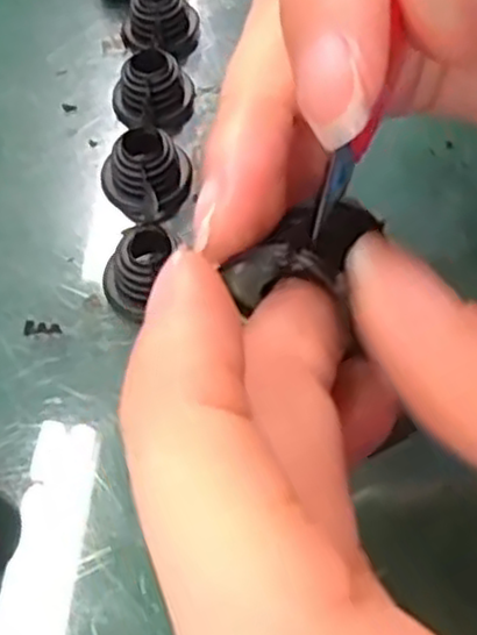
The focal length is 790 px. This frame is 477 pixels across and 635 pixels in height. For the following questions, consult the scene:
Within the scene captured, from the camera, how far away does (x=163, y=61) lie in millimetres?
251

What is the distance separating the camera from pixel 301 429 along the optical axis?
0.103m

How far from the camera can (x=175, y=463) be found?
0.077 m

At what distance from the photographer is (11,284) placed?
61.7 centimetres

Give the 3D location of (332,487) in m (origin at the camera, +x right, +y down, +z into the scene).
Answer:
(0.010, 0.019, 0.099)

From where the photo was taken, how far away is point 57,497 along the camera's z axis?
94.8cm

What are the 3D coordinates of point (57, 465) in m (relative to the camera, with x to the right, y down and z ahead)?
(-0.214, 0.171, 0.957)

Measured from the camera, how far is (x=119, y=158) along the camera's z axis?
0.760 ft

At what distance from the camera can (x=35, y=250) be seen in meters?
0.636

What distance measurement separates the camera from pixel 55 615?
0.876 meters

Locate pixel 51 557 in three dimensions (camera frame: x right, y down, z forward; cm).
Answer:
(-21.0, 26.2, 92.3)

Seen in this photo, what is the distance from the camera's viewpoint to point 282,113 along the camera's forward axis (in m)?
0.116
